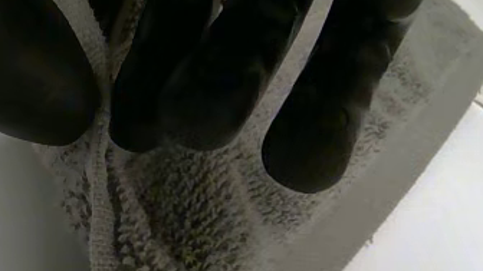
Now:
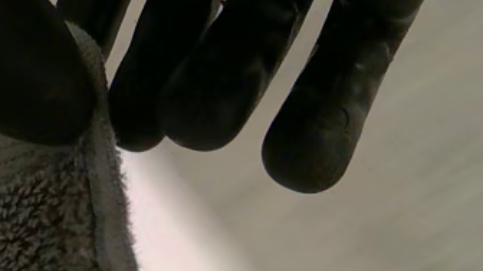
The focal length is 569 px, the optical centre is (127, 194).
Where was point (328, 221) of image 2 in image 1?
out of view
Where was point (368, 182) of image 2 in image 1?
out of view
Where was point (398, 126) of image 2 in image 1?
out of view
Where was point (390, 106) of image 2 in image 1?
out of view
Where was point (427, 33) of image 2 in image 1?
out of view
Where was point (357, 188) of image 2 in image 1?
out of view
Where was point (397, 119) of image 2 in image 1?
out of view
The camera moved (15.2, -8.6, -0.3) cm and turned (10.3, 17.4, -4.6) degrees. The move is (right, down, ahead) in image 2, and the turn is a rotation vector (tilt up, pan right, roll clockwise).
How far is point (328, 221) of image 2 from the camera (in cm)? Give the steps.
In image 1: out of view, so can't triangulate
Estimated depth ≈ 59.6 cm
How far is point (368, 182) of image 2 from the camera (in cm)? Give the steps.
In image 1: out of view, so can't triangulate
Estimated depth ≈ 57.2 cm
